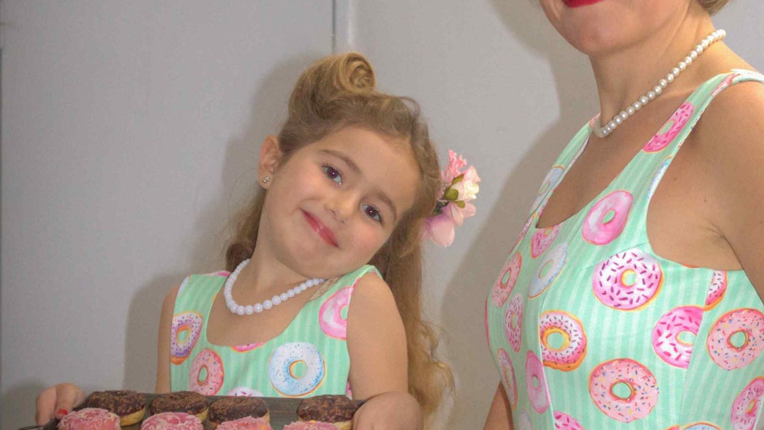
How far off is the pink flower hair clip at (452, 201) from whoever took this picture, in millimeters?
The pink flower hair clip at (452, 201) has a depth from the camera of 1976 millimeters.

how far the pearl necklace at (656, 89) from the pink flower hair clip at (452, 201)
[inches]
As the crow flies, the pearl necklace at (656, 89) to the pink flower hair clip at (452, 201) is 18.0 inches.

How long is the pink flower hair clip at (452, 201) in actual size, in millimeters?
The actual length of the pink flower hair clip at (452, 201) is close to 91 millimeters.

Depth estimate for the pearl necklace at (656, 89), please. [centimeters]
The distance from the camera to the pearl necklace at (656, 89) is 156.0 centimeters.

